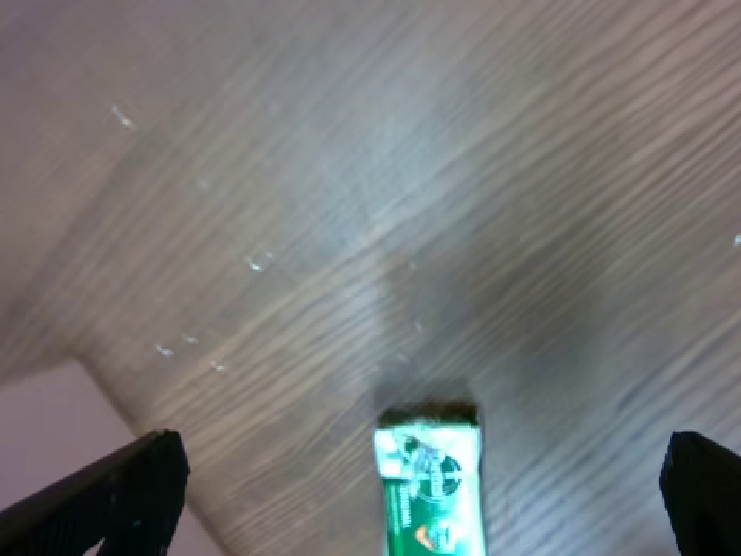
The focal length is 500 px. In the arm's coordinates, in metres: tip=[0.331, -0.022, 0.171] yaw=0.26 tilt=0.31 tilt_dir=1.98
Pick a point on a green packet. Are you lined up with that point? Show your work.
Green packet: at (426, 437)
Spot straight below the gripper: (434, 296)
Offset right in the picture ≈ -0.003 m
Offset up in the picture ≈ -0.070 m
Picture right, in the arm's axes = (cos(yaw), sin(yaw)) = (cos(0.26), sin(0.26)) = (0.966, 0.257)
Picture up, in the arm's axes = (-sin(yaw), cos(yaw)) = (-0.257, 0.966)
Move = offset right × picture right + offset up × picture up = -0.003 × (0.966, 0.257) + (-0.070) × (-0.257, 0.966) = (0.015, -0.068) m
Target = tip + move = (0.331, -0.022) + (0.015, -0.068) = (0.346, -0.090) m
Distance to move = √(0.015² + (-0.068)²) = 0.070 m
Lined up (within 0.02 m)? 0.070 ≥ 0.02, so no
